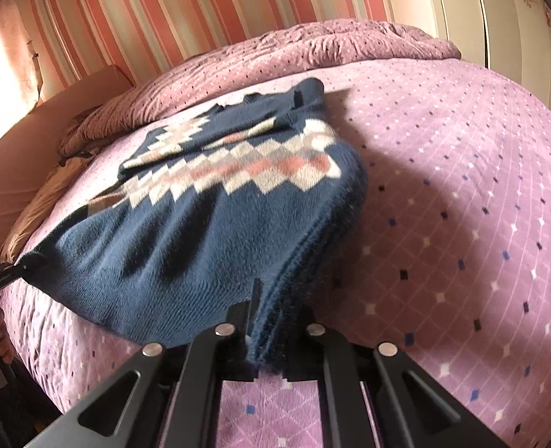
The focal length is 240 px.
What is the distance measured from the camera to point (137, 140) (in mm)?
725

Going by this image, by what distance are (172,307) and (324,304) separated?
0.125m

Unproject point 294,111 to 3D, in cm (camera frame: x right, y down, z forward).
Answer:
(3.3, -18.4, 35.3)

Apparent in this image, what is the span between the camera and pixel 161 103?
0.784m

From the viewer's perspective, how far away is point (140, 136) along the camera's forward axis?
0.745 meters

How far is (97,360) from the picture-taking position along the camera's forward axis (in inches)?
6.60

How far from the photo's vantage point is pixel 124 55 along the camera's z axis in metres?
1.312

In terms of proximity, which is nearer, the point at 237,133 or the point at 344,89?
the point at 237,133

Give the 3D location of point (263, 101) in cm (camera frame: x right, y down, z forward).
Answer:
(-2.4, -25.5, 44.3)

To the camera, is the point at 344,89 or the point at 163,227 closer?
the point at 163,227

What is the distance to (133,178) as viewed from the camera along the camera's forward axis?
0.427 meters

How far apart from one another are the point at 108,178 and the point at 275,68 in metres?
0.662

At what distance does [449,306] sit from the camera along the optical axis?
0.122m

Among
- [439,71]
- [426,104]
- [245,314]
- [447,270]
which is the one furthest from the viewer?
[439,71]

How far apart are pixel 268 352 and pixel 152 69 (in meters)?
2.190

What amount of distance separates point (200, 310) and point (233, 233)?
78mm

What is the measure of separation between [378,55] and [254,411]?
0.980 m

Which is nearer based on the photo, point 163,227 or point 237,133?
point 163,227

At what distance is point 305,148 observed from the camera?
30.9 centimetres

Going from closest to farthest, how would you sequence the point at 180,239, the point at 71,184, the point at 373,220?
the point at 373,220
the point at 180,239
the point at 71,184

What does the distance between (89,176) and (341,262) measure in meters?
0.960

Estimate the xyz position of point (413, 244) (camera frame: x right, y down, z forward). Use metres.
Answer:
(0.110, 0.016, 0.165)

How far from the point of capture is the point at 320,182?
0.242m
